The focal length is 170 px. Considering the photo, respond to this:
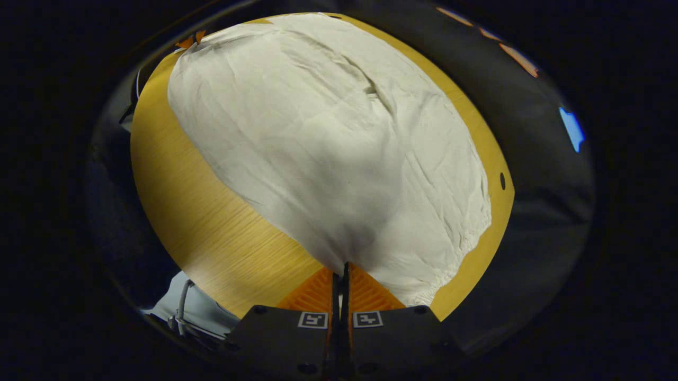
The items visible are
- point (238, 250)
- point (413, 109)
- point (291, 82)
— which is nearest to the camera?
point (238, 250)

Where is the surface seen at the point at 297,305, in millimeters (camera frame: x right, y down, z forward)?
(-23, 69, 72)

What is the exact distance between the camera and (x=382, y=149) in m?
0.172

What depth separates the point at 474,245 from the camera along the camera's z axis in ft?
0.709

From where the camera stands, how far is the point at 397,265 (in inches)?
6.41

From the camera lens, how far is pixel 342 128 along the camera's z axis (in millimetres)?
161

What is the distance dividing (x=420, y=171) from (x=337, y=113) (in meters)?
0.124

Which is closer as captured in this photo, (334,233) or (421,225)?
(334,233)

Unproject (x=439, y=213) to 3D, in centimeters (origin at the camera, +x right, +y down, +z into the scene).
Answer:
(13.1, 2.7, 19.3)

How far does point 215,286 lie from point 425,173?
284 mm

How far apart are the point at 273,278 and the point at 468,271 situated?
346 mm

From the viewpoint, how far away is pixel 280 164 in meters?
0.142

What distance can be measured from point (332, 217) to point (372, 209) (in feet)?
0.132

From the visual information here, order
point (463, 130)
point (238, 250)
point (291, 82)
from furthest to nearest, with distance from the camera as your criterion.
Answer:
1. point (463, 130)
2. point (291, 82)
3. point (238, 250)

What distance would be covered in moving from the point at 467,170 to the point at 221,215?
0.350 m

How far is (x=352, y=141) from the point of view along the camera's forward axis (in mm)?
161

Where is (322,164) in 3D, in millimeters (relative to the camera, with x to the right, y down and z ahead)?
(-16, -32, 152)

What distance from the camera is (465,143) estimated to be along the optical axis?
242 millimetres

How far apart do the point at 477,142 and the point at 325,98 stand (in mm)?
374

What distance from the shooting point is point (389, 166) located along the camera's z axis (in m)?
0.174

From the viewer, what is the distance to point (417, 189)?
0.186 meters

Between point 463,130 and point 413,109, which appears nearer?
point 413,109
